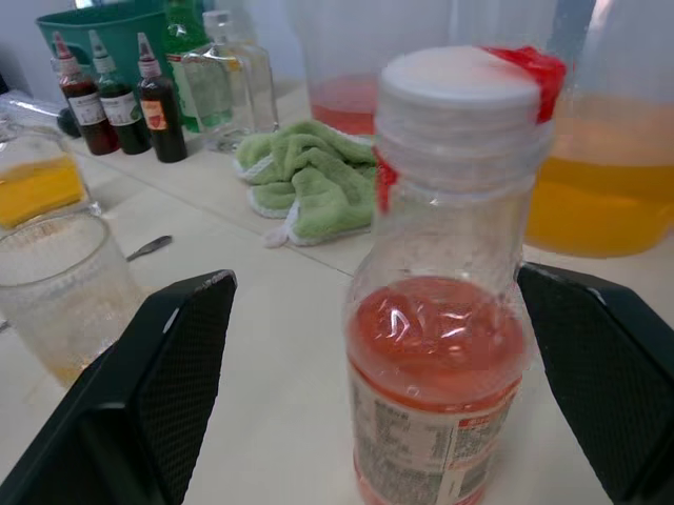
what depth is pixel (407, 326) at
Somewhere near 12.3 centimeters.
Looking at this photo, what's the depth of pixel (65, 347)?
I'd say 23.3 centimeters.
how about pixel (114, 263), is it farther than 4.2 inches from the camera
yep
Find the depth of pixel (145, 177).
49.4 centimeters from the camera.
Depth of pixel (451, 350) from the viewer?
Close to 12.1 centimeters.
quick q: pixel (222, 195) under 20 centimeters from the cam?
nope
